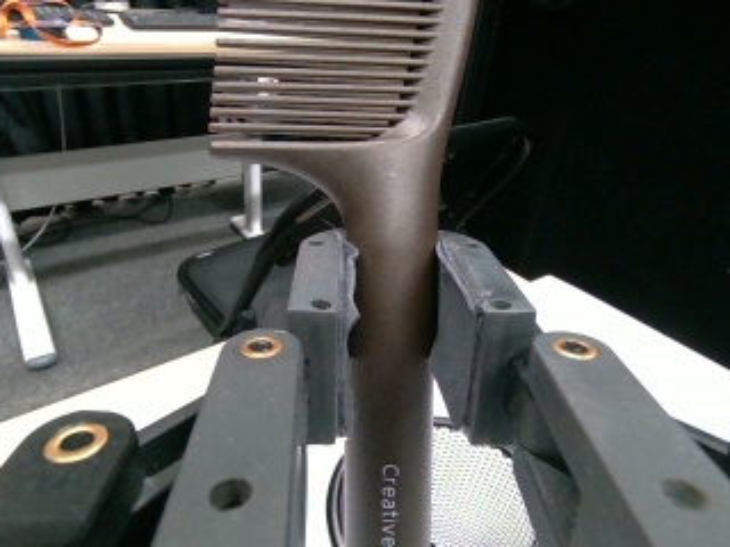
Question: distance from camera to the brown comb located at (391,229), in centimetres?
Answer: Around 9.8 centimetres.

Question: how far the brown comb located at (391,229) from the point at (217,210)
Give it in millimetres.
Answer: Around 2046 millimetres, point to point.

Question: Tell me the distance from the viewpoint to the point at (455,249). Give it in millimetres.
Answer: Around 102 millimetres.

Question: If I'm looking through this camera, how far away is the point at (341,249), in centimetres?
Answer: Estimated at 9.8 centimetres.

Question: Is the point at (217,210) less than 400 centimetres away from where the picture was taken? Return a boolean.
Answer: true

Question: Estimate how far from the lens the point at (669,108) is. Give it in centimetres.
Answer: Looks like 102.1 centimetres.

